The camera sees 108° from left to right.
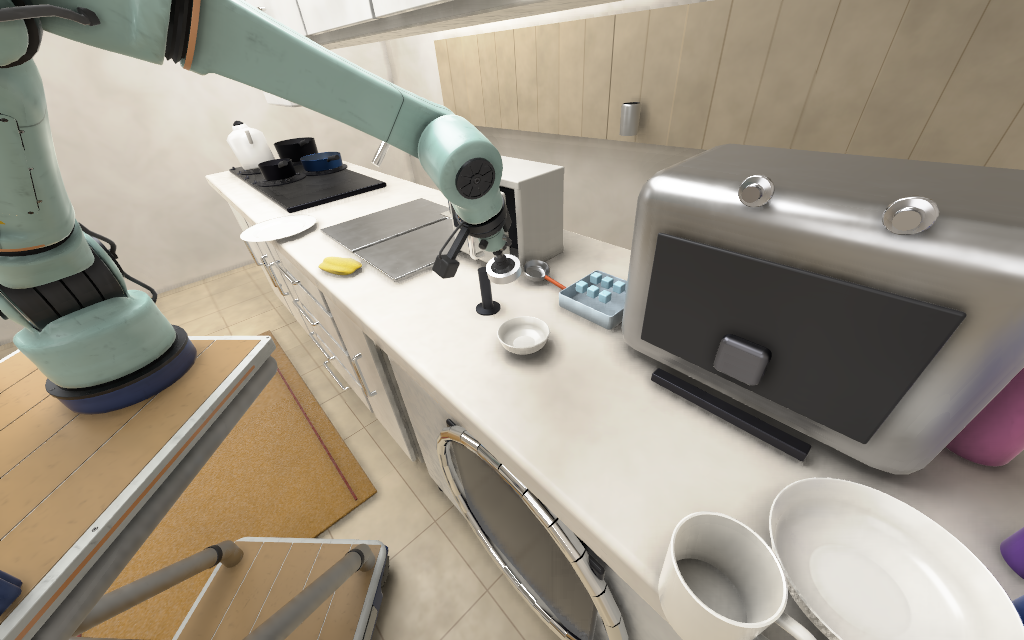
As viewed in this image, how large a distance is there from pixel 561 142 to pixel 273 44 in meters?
2.366

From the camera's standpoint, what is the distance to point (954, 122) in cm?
119.7

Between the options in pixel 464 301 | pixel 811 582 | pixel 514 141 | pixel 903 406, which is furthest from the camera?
pixel 514 141

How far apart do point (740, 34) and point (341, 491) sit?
240.5 cm

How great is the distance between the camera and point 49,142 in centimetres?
35.1

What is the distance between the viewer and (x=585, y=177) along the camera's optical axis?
2416mm

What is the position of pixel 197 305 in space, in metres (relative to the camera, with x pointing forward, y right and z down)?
(2.784, -2.348, -0.108)

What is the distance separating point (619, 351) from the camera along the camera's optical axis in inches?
27.44

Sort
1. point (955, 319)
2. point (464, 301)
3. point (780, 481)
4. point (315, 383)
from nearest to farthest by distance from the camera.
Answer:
point (955, 319)
point (780, 481)
point (464, 301)
point (315, 383)

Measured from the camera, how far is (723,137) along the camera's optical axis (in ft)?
5.537

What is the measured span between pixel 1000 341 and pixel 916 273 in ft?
0.281

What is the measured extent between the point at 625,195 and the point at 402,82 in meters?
2.517

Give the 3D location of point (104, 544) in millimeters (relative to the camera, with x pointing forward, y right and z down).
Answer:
(419, -458, 252)

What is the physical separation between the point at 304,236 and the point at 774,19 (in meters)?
1.901

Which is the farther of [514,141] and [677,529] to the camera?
[514,141]

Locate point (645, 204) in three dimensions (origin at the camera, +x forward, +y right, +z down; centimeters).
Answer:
(52.8, 18.9, -16.4)

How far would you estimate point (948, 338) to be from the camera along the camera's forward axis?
0.348 m

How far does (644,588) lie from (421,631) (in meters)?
1.016

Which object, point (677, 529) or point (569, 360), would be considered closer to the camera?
point (677, 529)

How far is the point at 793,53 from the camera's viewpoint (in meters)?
1.400

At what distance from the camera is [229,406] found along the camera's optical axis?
60.0 cm

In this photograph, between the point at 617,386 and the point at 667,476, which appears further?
the point at 617,386

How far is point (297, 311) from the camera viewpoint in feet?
6.928
